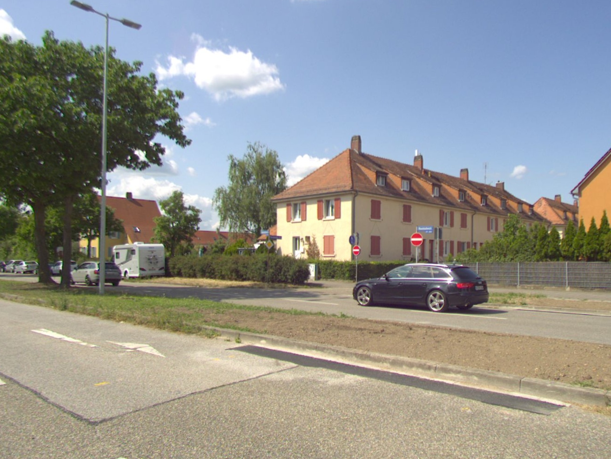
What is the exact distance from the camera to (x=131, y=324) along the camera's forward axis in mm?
10658

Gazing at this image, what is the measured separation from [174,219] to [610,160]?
32.7m

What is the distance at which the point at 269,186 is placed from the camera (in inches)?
1922

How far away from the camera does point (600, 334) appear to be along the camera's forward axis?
874 cm

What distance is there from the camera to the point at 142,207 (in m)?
78.9

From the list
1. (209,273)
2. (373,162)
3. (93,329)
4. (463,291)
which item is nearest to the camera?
(93,329)

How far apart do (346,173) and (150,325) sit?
27640 mm

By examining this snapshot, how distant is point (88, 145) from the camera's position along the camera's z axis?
63.4ft

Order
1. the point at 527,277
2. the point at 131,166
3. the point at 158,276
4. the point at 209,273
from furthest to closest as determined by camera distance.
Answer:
1. the point at 158,276
2. the point at 209,273
3. the point at 131,166
4. the point at 527,277

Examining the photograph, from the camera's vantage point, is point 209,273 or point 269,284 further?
point 209,273

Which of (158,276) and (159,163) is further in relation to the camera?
(158,276)

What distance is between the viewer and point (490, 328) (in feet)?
32.4

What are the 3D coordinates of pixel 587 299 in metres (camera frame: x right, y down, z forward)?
(10.36, 2.49, 16.29)

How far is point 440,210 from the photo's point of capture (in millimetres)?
41757

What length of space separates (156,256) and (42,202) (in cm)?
1433

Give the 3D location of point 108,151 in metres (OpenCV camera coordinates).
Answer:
(-7.97, -3.06, 19.71)

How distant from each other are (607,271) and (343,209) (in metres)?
18.6

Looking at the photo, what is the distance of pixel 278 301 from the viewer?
1821cm

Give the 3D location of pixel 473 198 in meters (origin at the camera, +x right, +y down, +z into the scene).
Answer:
(18.06, -3.23, 48.78)

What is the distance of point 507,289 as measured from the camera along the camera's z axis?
12373mm

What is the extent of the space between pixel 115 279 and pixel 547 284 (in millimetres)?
22891

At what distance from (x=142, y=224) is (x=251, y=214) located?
33.1 meters

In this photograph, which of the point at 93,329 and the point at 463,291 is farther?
the point at 463,291
